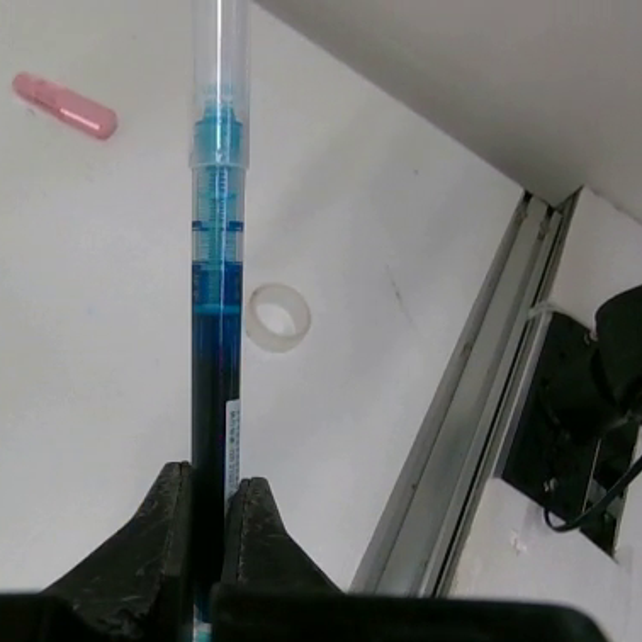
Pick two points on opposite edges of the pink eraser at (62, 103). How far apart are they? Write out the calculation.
Actual span: about 9.0 cm
Endpoints: (14, 79), (116, 130)
Apparent span = sqrt((116 - 14)^2 + (130 - 79)^2) = 114 px
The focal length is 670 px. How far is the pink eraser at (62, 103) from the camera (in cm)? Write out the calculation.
Depth = focal length * actual span / apparent span = 670 * 9.0 / 114 = 52.9 cm
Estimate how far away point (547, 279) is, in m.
0.647
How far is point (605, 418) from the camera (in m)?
0.518
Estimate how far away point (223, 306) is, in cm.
12.3
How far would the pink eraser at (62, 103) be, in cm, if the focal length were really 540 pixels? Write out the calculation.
Depth = focal length * actual span / apparent span = 540 * 9.0 / 114 = 42.6 cm
